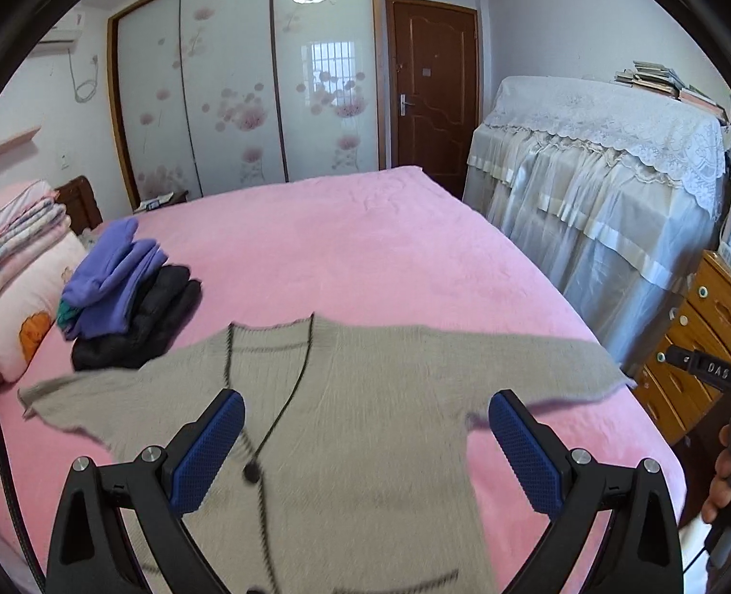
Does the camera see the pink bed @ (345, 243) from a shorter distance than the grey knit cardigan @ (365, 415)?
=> no
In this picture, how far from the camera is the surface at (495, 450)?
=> Around 31.4 cm.
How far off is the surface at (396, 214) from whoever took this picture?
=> Approximately 92.5 cm.
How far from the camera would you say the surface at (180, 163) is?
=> Its depth is about 176.2 cm.
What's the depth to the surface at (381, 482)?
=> Its depth is about 29.2 cm.
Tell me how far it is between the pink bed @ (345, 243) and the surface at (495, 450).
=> The distance is about 61.6 cm.
